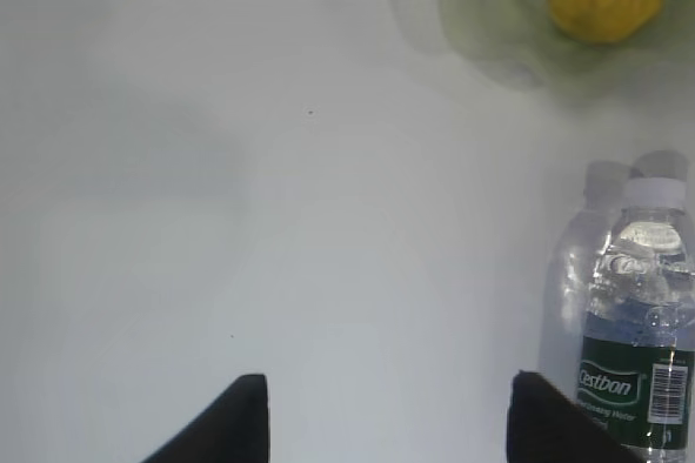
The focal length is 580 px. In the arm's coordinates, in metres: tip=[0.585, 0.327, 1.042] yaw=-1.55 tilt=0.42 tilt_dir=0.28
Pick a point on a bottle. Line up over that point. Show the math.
Bottle: pixel (636, 373)
Going straight down, the gripper lands at: (428, 326)
Gap right in the image: about 0.114 m
Gap up in the image: about -0.018 m
Image right, in the arm's axes = (cos(yaw), sin(yaw)) = (cos(-1.55), sin(-1.55)) = (0.021, -1.000)
Image up, in the arm's axes = (-sin(yaw), cos(yaw)) = (1.000, 0.021)
Move = gap right * image right + gap up * image up = 0.114 * (0.021, -1.000) + (-0.018) * (1.000, 0.021) = (-0.016, -0.114) m
Goal = tip + move = (0.585, 0.327) + (-0.016, -0.114) = (0.569, 0.213) m
Distance to move = sqrt((-0.016)^2 + (-0.114)^2) = 0.115 m
Lined up already (within 0.02 m)? 0.115 >= 0.02, so no
